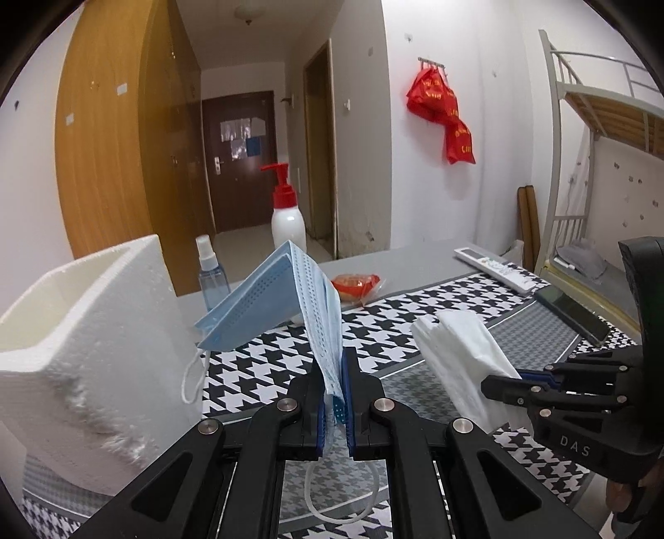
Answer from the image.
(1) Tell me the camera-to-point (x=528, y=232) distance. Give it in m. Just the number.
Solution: 1.75
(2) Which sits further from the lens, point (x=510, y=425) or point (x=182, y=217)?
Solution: point (x=182, y=217)
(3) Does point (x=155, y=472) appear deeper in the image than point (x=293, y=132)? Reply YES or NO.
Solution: NO.
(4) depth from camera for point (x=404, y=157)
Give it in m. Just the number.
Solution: 1.21
